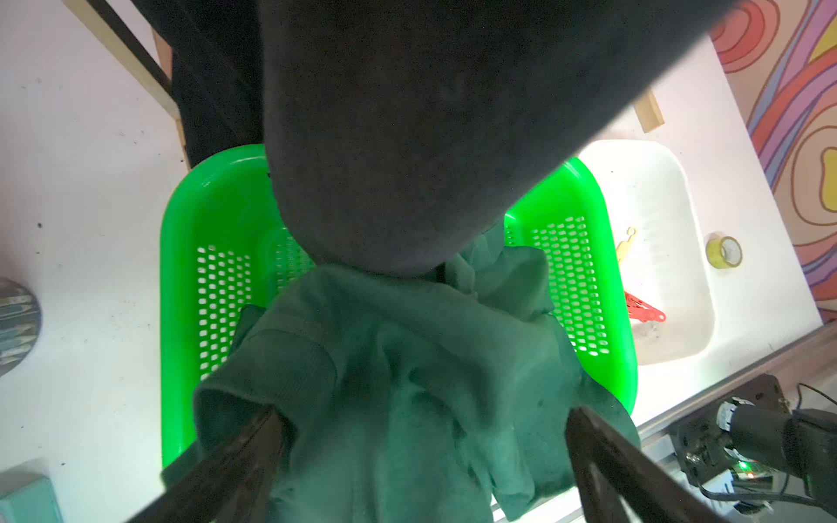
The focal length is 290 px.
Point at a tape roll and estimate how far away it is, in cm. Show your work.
Pixel: (724, 252)
Edges: (724, 236), (724, 269)
Apparent span = 269 - 236 = 33 px
Real span ~ 4.6 cm
Depth = focal length * real span / apparent span = 290 * 4.6 / 33 = 40.4 cm
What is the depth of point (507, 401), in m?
0.126
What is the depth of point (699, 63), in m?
0.500
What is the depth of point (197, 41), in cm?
21.7
